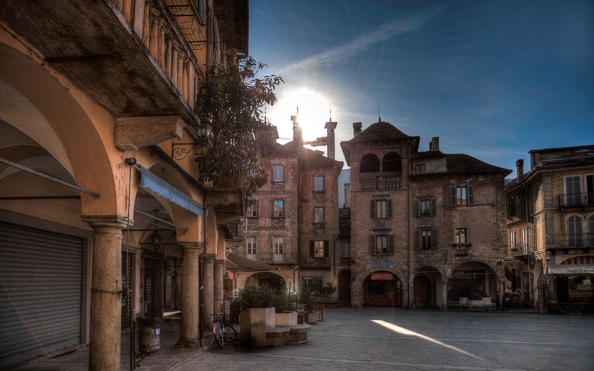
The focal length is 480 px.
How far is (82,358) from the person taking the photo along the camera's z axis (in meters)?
9.80

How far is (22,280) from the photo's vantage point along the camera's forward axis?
9.17 meters

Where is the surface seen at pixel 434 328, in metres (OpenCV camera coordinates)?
(5.47, 5.72, 19.25)

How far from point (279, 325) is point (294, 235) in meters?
24.8

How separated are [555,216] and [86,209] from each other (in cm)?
3344

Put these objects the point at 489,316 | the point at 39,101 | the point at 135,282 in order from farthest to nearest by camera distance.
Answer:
the point at 489,316
the point at 135,282
the point at 39,101

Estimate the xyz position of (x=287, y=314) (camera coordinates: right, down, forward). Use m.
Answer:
(-0.26, 3.52, 13.15)

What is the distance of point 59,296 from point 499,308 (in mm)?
31380

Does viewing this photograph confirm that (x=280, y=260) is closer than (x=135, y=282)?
No

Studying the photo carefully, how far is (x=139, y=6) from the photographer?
18.1ft

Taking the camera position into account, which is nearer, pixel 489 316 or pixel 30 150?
pixel 30 150

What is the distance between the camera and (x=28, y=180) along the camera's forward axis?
946cm

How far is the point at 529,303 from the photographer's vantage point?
37.1 metres

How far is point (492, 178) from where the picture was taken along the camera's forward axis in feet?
119

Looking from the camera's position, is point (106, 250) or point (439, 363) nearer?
point (106, 250)

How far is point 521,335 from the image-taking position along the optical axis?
1667cm

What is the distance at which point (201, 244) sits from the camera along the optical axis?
38.0 feet

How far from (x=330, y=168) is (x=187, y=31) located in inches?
1172

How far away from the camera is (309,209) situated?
39.2 meters

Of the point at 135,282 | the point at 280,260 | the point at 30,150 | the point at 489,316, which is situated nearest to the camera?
the point at 30,150

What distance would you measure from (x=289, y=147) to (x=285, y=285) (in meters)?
10.9

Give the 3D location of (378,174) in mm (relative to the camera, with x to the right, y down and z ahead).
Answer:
(6821, -948, 40406)

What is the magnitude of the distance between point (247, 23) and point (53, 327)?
11.6 m
